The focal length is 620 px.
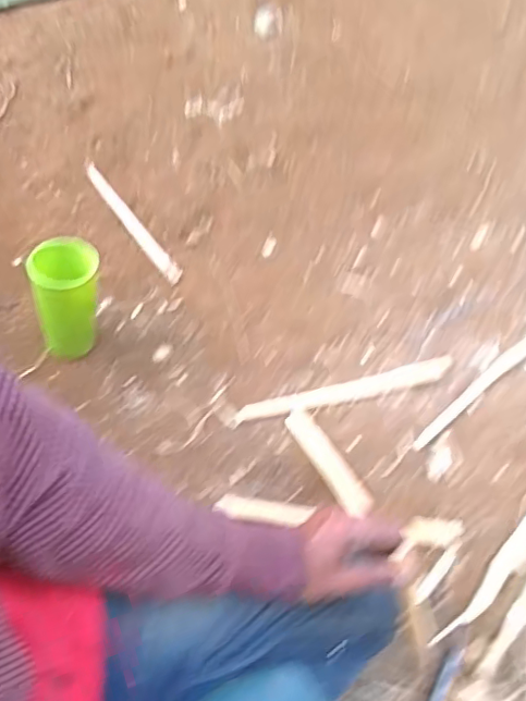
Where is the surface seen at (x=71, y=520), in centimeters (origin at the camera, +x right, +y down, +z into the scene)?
(-12.1, 10.8, 37.1)

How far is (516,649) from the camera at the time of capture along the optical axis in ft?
1.964

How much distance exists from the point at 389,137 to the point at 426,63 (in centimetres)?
16.1

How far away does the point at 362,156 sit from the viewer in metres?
0.951

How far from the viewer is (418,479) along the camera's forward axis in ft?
2.333

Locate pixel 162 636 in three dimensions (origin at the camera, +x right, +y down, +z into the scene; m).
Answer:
(-0.077, 0.220, 0.445)

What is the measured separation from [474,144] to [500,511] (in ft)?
1.790

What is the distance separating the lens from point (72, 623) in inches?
15.74

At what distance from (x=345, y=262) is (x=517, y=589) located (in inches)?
17.65

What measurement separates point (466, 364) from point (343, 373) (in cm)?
14.9

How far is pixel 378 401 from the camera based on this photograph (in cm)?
76.1

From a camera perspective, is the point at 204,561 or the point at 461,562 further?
the point at 461,562

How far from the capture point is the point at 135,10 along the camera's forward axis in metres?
1.077

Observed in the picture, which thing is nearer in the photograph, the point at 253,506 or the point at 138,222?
the point at 253,506

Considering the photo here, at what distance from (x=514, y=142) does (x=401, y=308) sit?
34.3 centimetres

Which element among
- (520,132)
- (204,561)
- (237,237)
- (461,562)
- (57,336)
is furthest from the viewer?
(520,132)

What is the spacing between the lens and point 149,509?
16.26 inches

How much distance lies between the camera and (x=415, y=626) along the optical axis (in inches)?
24.41

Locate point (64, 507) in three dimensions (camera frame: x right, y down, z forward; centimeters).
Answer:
(-12.3, 9.8, 36.4)

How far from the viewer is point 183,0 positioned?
1.097 m

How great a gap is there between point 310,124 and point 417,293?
1.062 ft

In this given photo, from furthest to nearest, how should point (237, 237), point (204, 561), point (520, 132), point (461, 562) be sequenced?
point (520, 132), point (237, 237), point (461, 562), point (204, 561)

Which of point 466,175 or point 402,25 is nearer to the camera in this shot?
point 466,175
